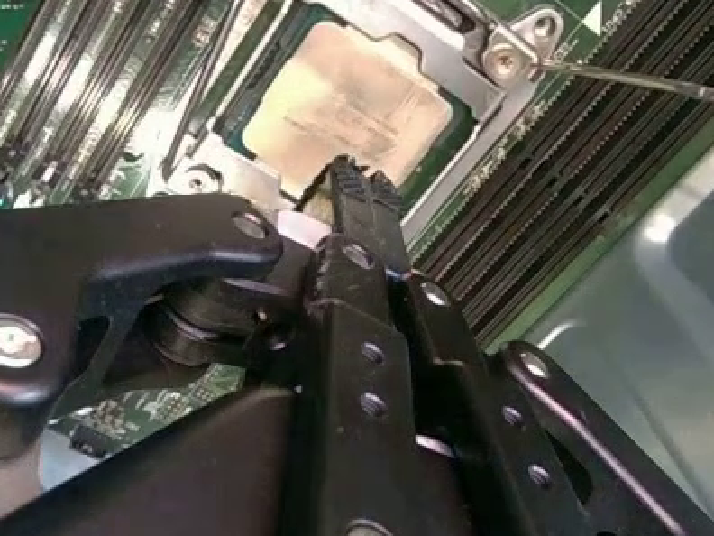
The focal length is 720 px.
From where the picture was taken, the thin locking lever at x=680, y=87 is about 0.189 meters away.
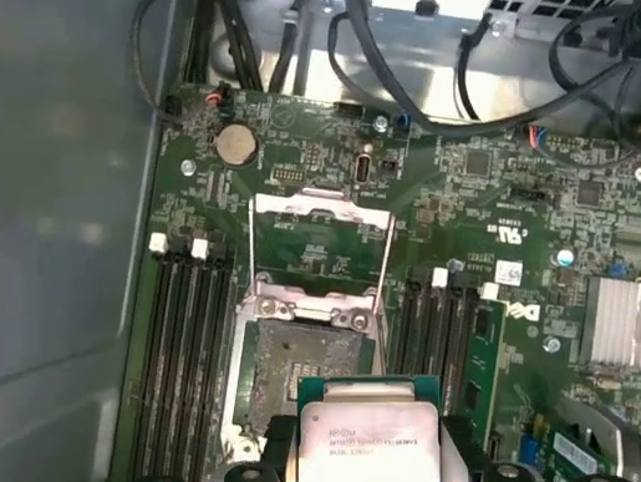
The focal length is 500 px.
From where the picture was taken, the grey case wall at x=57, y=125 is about 0.173 meters away.
